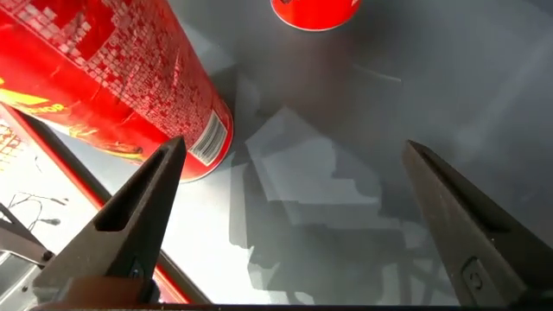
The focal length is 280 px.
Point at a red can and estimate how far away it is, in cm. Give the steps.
Location: (314, 15)
Endpoints: (278, 15), (352, 15)
Size in pixels = 352 − 278 = 74 px
Actual size ≈ 5.8 cm
Depth = focal length × actual size / size in pixels = 280 × 5.8 / 74 = 21.9 cm
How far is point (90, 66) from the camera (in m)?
0.076
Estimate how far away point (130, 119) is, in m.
0.102
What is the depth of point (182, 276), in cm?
17.8
